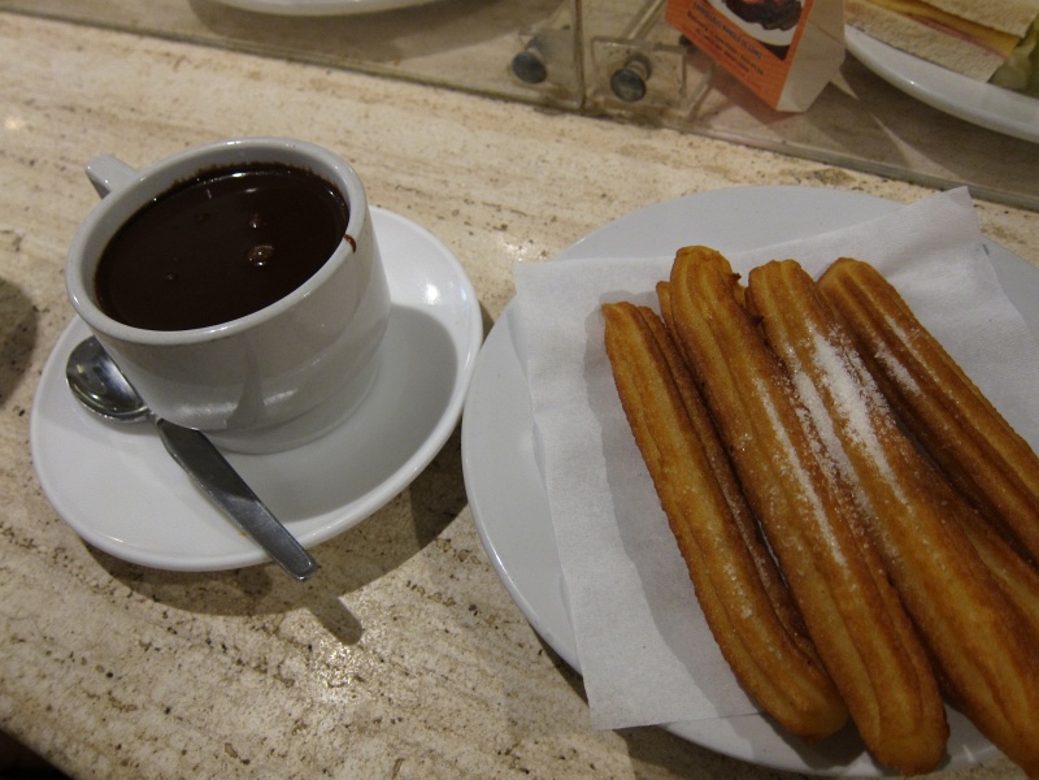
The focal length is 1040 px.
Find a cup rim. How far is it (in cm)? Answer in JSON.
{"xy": [185, 170], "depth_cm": 32.4}
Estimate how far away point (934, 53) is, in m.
0.415
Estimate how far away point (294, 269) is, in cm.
30.2
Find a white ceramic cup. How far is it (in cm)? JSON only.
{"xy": [255, 349], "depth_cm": 28.7}
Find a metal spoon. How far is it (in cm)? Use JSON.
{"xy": [187, 454], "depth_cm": 33.0}
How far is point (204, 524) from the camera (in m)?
0.319
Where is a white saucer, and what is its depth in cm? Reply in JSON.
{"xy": [291, 481], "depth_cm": 32.7}
